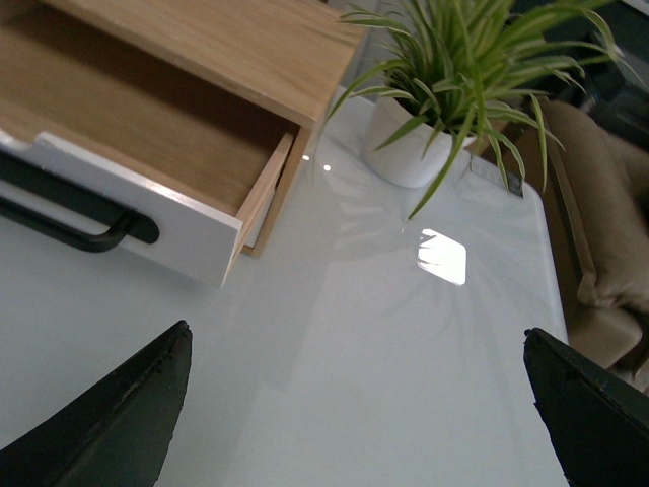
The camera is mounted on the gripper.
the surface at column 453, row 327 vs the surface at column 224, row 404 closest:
The surface at column 224, row 404.
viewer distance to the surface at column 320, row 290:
0.517 meters.
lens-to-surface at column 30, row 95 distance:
0.359 meters.
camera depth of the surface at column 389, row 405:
0.454 meters.
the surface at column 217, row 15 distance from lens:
0.395 meters.
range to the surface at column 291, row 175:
0.397 meters.
